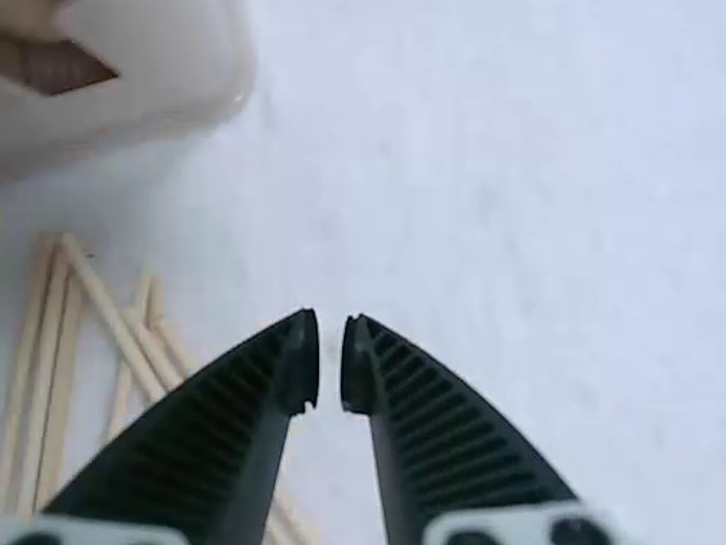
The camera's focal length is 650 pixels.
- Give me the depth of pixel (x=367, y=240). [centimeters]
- About 22.3 cm from the camera.
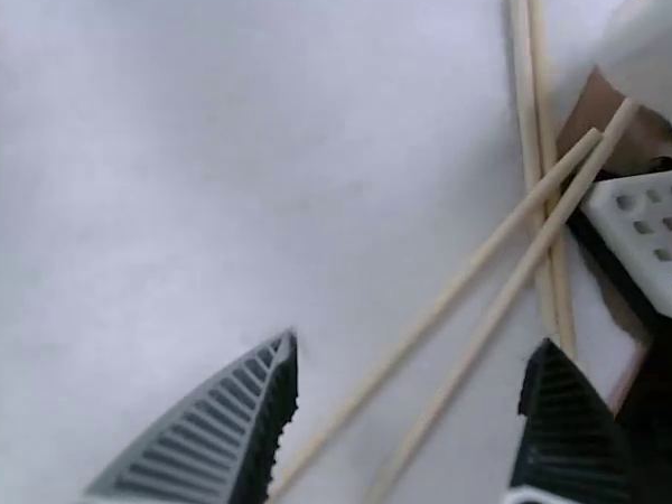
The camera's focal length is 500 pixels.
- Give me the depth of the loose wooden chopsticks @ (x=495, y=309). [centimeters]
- About 18.1 cm from the camera.
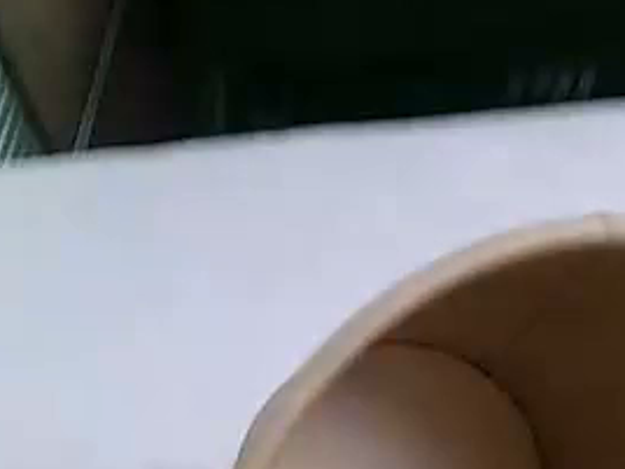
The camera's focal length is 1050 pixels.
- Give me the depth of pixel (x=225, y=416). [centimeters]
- About 39.2 cm from the camera.
